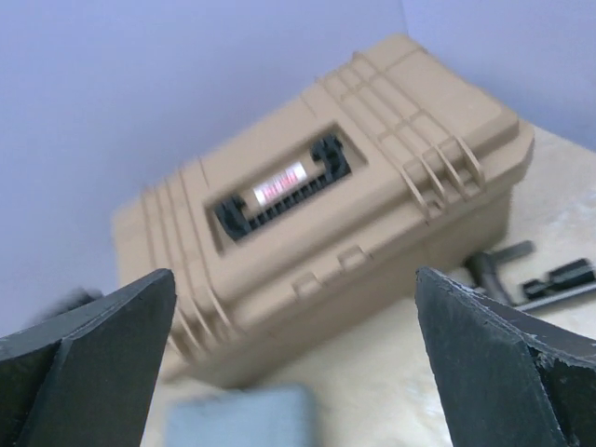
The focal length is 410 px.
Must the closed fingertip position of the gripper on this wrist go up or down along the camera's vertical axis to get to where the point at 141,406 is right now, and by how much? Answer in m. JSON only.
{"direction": "down", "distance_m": 0.025}

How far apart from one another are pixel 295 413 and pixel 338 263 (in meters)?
0.20

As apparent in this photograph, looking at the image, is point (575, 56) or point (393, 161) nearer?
point (393, 161)

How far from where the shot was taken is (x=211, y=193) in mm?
465

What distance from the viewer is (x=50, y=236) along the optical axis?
59.9cm

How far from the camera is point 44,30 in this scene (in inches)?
18.40

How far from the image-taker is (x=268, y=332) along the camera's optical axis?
0.39m

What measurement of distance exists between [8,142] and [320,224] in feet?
1.40

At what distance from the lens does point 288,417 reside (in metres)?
0.46

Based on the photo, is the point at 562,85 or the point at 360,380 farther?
the point at 562,85

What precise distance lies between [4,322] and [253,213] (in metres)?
0.50

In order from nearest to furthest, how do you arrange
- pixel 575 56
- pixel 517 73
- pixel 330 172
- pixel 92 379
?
pixel 92 379, pixel 330 172, pixel 575 56, pixel 517 73

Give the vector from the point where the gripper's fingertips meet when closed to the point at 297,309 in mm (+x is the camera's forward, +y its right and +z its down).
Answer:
(235, 2, 53)

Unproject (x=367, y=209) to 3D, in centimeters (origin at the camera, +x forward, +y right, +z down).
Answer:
(36.2, 6.2, -1.3)

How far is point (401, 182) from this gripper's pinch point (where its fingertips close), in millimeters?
240

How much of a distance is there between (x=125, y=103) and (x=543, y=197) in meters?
0.57

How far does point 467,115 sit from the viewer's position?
14.33 inches

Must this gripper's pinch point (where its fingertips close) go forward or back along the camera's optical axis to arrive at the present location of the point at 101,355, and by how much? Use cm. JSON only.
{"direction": "back", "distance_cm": 5.6}

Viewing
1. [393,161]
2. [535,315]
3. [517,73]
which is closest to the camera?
[393,161]

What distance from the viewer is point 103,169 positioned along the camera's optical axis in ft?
1.93

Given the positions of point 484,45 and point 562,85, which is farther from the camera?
point 484,45

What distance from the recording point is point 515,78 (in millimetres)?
587

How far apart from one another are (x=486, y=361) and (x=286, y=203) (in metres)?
0.33

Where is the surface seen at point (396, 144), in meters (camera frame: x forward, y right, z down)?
(0.383, 0.093, -0.074)

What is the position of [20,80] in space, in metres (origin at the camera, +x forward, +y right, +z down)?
(0.481, -0.334, -0.172)

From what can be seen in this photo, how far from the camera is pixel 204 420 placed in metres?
0.50

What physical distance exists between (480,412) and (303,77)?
647 millimetres
